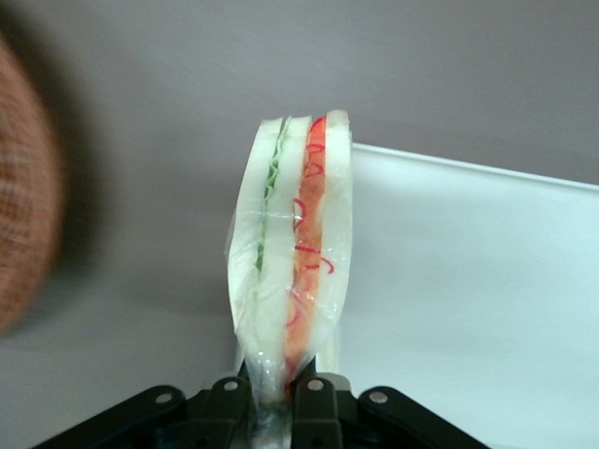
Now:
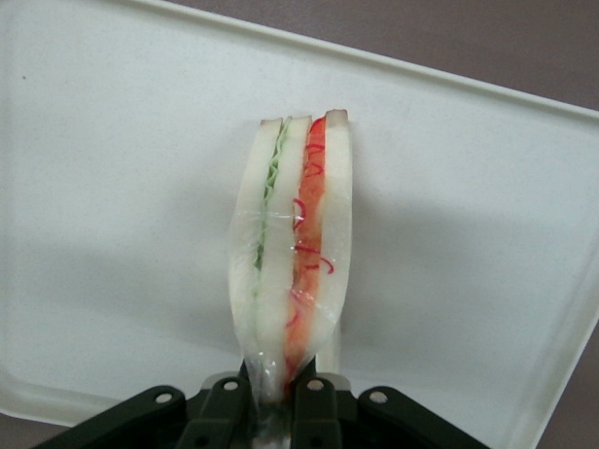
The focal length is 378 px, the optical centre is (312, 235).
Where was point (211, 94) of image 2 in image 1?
[433, 207]
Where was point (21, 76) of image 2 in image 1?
hidden
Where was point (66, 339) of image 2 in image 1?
hidden
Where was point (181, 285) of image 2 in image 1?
[398, 338]
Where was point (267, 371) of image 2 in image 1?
moved
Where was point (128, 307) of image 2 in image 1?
[357, 356]
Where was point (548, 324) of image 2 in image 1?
out of view
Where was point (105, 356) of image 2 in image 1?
hidden
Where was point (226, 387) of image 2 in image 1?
on the gripper
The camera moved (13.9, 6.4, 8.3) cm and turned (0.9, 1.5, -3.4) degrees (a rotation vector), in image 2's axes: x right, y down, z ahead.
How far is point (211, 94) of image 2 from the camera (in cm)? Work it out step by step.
In image 1: (433, 207)
Lens distortion: small
Without the rotation = (433, 207) rotated by (-0.9, -1.5, 3.4) degrees = (423, 220)
Shift in x = 423 − 211 = 212 px
Pixels from centre = 423 − 312 = 111 px
Depth = (focal length × move right − pixels from centre × move ahead) / shift = (378 × 13.9 − 111 × 8.3) / 212 = (5254.2 − 921.3) / 212 = 4332.9 / 212 = 20.4 cm
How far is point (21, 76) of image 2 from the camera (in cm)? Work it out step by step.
In image 1: hidden, so can't triangulate
Estimated depth ≈ 20.1 cm
